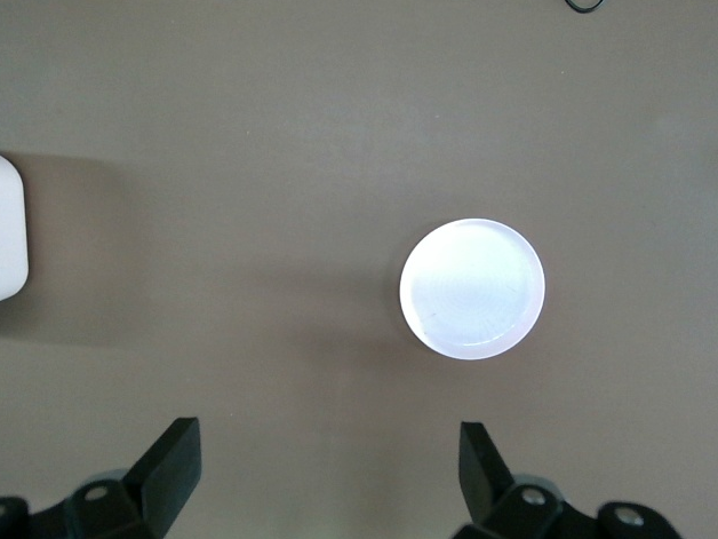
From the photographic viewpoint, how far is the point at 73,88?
1.876 ft

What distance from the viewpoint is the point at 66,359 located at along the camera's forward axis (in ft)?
2.078

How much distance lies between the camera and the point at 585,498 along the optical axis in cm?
62.3

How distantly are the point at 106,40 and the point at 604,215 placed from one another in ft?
2.202

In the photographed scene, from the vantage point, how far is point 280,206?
58.1 cm

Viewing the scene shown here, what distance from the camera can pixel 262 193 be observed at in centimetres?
58.0

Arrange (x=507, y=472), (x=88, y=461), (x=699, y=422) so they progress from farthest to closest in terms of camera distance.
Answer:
(x=88, y=461)
(x=699, y=422)
(x=507, y=472)

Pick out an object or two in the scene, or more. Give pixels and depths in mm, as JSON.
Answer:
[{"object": "white plate", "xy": [473, 287], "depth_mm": 575}]

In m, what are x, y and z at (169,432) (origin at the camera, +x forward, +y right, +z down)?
(0.141, -0.060, 0.052)

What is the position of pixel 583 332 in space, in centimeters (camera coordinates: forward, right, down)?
(58.5, 30.1, 8.4)

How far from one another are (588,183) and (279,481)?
59.1 cm

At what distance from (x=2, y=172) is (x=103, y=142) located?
12.1cm

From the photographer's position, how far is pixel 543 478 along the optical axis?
0.621m

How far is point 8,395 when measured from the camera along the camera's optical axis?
64.8 cm

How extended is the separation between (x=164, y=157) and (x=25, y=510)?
19.71 inches

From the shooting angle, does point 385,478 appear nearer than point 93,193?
No

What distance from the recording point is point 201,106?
1.858 ft
